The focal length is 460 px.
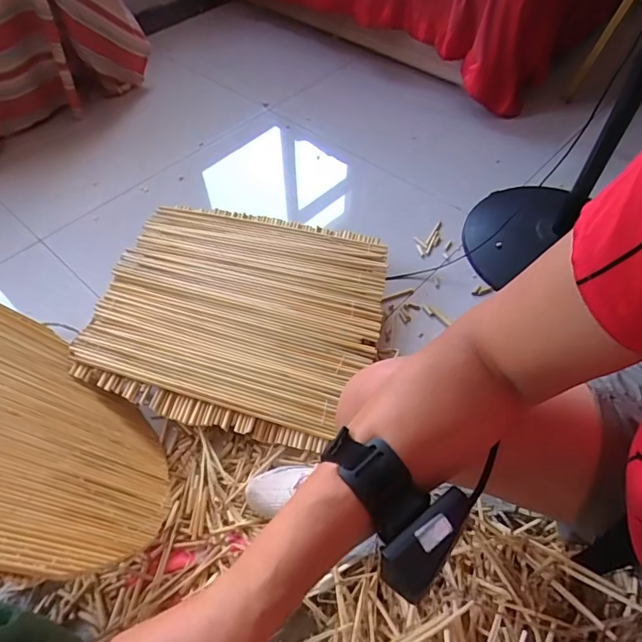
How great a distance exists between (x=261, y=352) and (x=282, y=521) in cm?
63.6

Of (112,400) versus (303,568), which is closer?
(303,568)

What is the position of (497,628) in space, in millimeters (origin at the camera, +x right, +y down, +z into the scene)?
(185, 323, 488)

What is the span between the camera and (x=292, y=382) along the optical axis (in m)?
0.878

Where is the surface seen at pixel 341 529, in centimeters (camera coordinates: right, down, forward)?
(1.2, 12.3, 27.4)

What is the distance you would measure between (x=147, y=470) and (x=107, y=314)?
1.053 feet

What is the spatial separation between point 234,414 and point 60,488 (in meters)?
0.321

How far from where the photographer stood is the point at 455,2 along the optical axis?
1277 millimetres

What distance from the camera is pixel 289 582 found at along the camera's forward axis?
10.03 inches

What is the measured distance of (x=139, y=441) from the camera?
0.804m

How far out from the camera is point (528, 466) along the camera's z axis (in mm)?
418

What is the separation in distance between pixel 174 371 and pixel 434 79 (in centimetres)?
148.6

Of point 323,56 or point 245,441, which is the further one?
point 323,56

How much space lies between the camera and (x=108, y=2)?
1.415 m

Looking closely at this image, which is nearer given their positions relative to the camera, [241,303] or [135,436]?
[135,436]

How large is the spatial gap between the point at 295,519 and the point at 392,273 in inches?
34.89

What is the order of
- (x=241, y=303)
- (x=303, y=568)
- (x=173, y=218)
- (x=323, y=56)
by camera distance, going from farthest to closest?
(x=323, y=56) > (x=173, y=218) > (x=241, y=303) > (x=303, y=568)

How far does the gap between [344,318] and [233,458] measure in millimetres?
348

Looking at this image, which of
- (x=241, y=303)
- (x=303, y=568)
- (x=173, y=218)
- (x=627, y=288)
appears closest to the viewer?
(x=627, y=288)

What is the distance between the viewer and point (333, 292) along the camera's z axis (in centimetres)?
98.5

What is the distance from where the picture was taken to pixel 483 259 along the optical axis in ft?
3.612

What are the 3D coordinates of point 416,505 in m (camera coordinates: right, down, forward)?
(0.060, 0.116, 0.293)

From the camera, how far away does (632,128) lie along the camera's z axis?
2.790 ft
